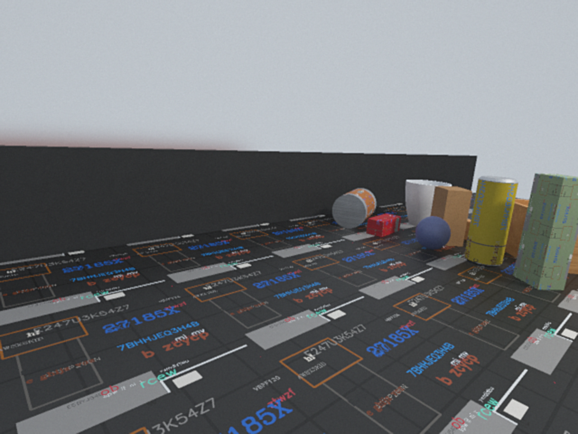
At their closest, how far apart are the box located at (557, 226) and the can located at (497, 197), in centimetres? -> ~3.0 centimetres
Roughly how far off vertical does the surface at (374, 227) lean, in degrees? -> ~0 deg
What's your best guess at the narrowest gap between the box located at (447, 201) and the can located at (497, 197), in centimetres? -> ~5.4 centimetres
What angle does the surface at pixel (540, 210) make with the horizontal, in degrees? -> ~90 deg
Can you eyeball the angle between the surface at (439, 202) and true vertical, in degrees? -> ~0 deg
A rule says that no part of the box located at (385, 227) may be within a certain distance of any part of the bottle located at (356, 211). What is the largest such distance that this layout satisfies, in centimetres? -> ~1.5 centimetres
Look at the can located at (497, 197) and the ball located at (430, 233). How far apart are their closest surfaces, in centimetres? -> ~2.9 centimetres
